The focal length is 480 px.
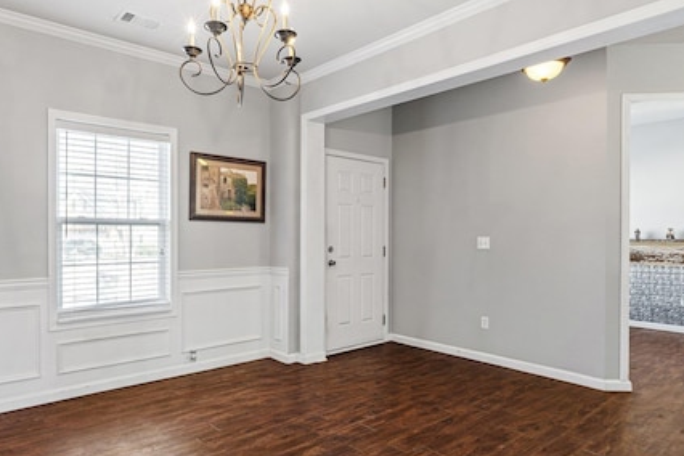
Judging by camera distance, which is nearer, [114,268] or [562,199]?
[114,268]

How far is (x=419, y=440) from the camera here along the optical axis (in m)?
2.98

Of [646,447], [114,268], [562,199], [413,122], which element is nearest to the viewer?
[646,447]

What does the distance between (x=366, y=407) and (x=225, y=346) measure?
1.64 metres

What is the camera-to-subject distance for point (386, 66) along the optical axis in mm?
3939

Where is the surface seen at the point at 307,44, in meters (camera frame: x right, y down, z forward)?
(-0.30, -1.49, 3.95)

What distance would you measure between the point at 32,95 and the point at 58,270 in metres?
1.30

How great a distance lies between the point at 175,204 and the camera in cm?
410

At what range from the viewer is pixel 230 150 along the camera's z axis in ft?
14.9

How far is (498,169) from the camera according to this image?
191 inches

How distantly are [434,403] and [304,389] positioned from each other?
1024 mm

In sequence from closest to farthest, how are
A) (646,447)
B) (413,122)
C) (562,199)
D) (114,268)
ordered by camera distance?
(646,447) → (114,268) → (562,199) → (413,122)

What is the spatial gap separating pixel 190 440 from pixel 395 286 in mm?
3297

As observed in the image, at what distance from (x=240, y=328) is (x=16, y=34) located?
3.04m

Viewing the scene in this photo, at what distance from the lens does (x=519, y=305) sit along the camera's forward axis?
4660 mm

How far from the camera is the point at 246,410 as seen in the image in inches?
133

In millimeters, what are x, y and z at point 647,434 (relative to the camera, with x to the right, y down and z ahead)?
(1911, 1308, 3208)

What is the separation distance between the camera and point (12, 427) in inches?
114

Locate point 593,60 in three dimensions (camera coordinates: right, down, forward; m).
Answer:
(2.06, -1.39, 4.25)

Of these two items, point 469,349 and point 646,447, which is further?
point 469,349

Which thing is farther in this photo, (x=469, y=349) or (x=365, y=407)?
(x=469, y=349)

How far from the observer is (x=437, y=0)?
10.8 ft

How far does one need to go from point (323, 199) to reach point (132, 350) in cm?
227
